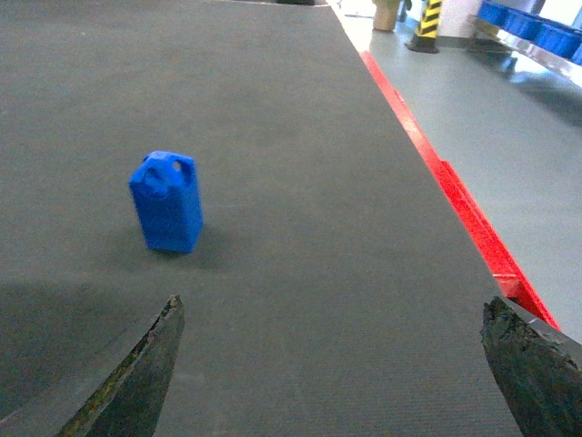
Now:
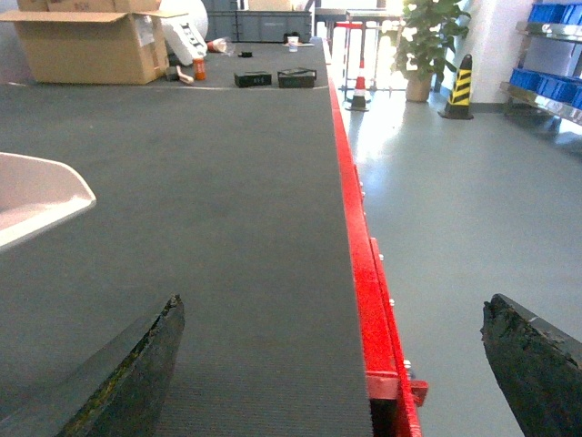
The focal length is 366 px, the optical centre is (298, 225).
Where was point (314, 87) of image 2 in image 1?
[315, 5]
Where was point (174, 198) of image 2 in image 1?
[228, 117]
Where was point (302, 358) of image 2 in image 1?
[437, 266]
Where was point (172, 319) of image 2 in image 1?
on the gripper
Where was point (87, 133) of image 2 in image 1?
[84, 41]
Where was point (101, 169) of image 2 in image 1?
[126, 83]
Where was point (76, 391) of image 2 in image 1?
on the gripper
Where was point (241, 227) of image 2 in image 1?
[315, 148]
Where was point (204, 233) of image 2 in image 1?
[281, 153]
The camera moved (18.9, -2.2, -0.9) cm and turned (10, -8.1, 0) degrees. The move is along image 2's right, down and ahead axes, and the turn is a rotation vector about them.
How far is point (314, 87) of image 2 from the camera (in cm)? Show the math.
Same point in image 1: (315, 5)
Lens distortion: small
Corrected for the turn = (315, 5) rotated by (-10, 8.1, 0) degrees = (364, 82)
Disparity in x = 364 - 314 = 50 px
Pixels from centre = 364 - 298 = 66 px
Depth = (focal length * move right - pixels from centre * move ahead) / disparity = (366 * 18.9 - 66 * (-0.9)) / 50 = (6917.4 - (-59.4)) / 50 = 6976.8 / 50 = 139.5 cm
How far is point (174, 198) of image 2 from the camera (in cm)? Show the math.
Same point in image 1: (228, 117)
Lens distortion: small
Corrected for the turn = (228, 117) rotated by (-10, 8.1, 0) degrees = (282, 185)
Disparity in x = 282 - 174 = 108 px
Pixels from centre = 282 - 298 = -16 px
Depth = (focal length * move right - pixels from centre * move ahead) / disparity = (366 * 18.9 - (-16) * (-0.9)) / 108 = (6917.4 - 14.4) / 108 = 6903 / 108 = 63.9 cm
